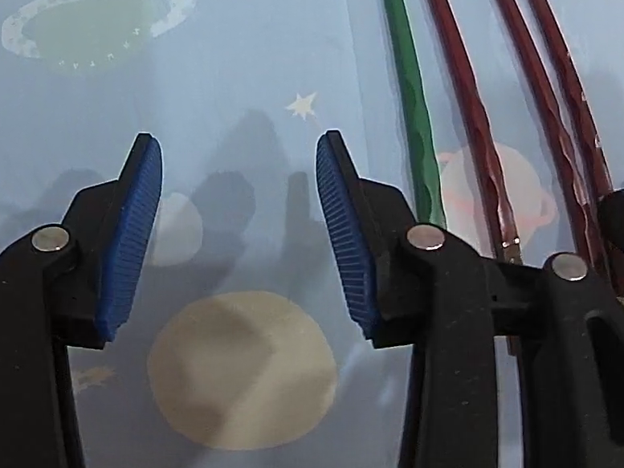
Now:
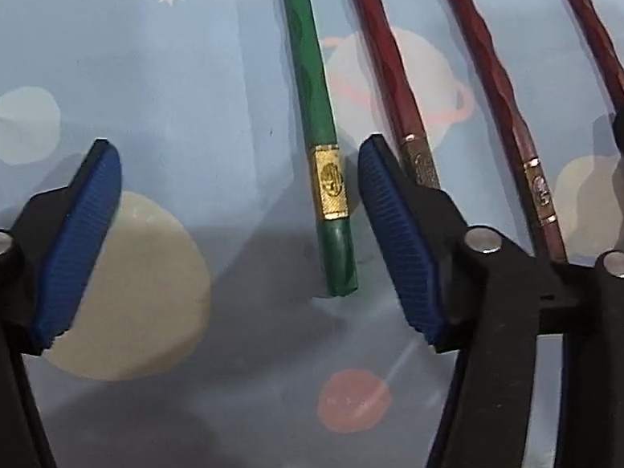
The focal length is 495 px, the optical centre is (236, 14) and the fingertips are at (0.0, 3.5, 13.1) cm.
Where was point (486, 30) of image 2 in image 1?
[570, 144]
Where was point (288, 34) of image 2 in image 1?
[409, 154]
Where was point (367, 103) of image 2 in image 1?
[471, 210]
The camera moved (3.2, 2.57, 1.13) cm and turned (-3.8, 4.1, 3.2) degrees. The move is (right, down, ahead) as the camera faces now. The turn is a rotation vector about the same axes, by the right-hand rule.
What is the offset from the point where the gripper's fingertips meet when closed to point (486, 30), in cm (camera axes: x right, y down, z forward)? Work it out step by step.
In image 1: (570, 144)
Lens distortion: too large to triangulate
Estimated depth ≈ 14.5 cm
Right of the camera ≈ 8.0 cm
Down from the camera ≈ 0.5 cm
From the fingertips = (right, down, depth) - fingertips = (8.0, 0.5, 14.5) - (0.0, 3.5, 13.1) = (8.0, -3.0, 1.4) cm
Would closing now pinch that exact spot? no
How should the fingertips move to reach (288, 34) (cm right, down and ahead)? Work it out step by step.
In image 1: (409, 154)
Lens distortion: too large to triangulate
Estimated depth ≈ 14.6 cm
Right of the camera = (x - centre x) * depth / focal length = (288 - 236) * 14.6 / 495 = 1.5 cm
Down from the camera = (y - centre y) * depth / focal length = (34 - 14) * 14.6 / 495 = 0.6 cm
From the fingertips = (right, down, depth) - fingertips = (1.5, 0.6, 14.6) - (0.0, 3.5, 13.1) = (1.5, -2.9, 1.5) cm
Would closing now pinch that exact spot? no
